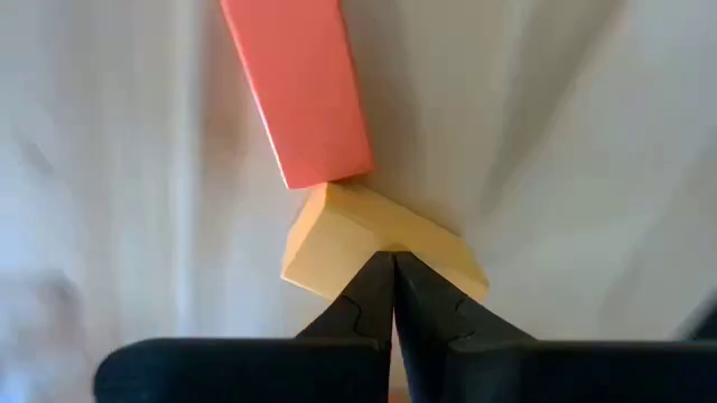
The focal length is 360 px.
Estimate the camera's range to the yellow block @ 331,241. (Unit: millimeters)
Relative to the camera, the yellow block @ 331,241 sits at a depth of 98mm.
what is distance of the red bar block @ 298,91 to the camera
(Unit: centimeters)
From the lens, the red bar block @ 298,91 is about 8.6cm away.
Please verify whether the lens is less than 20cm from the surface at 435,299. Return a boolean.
true
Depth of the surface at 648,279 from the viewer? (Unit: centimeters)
Measured from the camera, the surface at 648,279 is 14.0cm away.
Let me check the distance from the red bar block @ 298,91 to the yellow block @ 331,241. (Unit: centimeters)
As the crow flies, the red bar block @ 298,91 to the yellow block @ 331,241 is 3.9cm.
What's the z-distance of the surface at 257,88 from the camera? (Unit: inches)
Looking through the camera, the surface at 257,88 is about 3.3in away.
